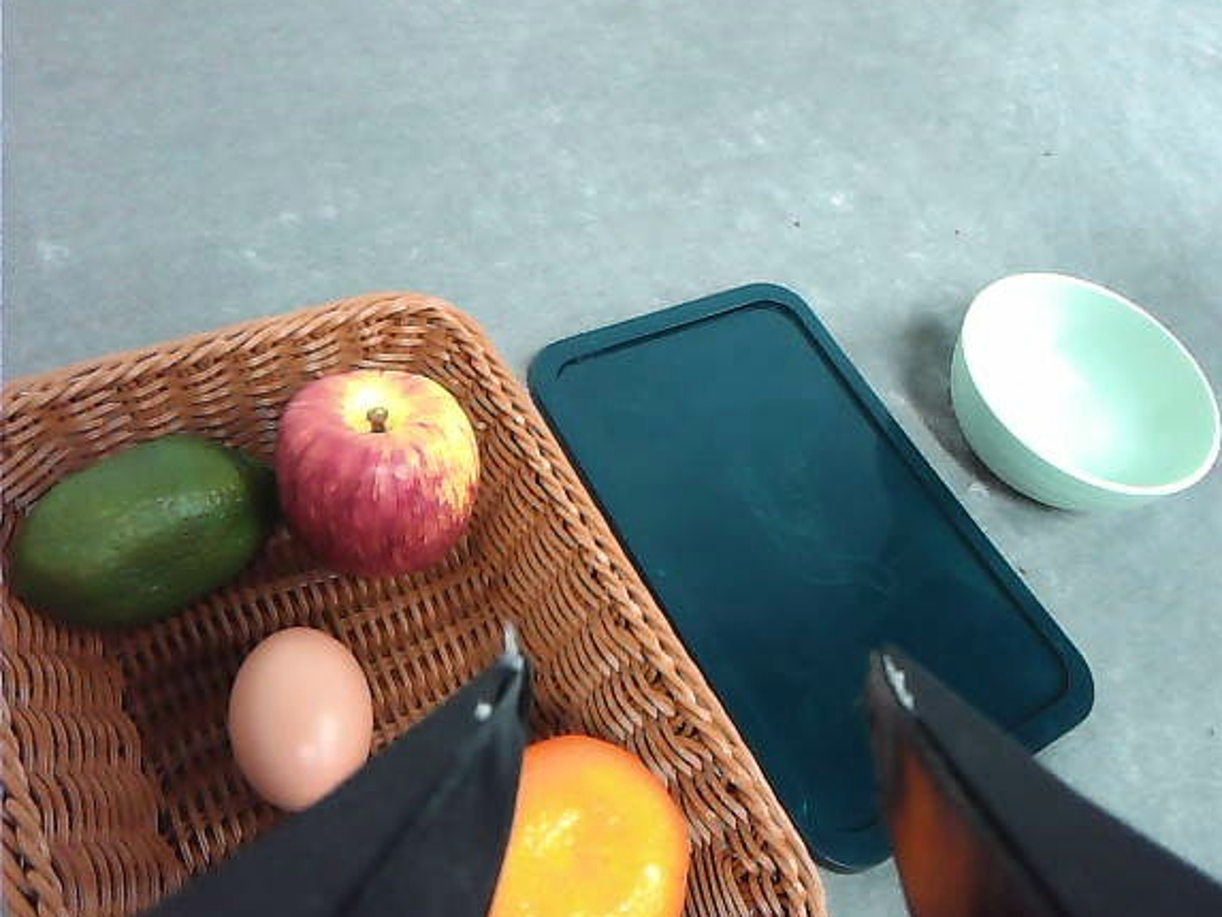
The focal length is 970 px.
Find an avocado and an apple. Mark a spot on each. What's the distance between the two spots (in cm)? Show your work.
Avocado: at (141, 529), depth ≈ 31.7 cm
Apple: at (378, 470), depth ≈ 33.2 cm
Difference across the image ≈ 7.4 cm
Depth difference = 33.2 - 31.7 = 1.5 cm
Total distance = √(difference across the image² + depth difference²) = √(7.4² + 1.5²) = 7.6 cm
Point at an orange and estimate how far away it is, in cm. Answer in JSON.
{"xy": [587, 854], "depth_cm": 28.6}
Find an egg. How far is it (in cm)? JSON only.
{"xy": [301, 717], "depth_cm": 30.6}
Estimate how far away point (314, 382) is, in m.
0.351
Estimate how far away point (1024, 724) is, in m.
0.420
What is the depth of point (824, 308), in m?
0.548
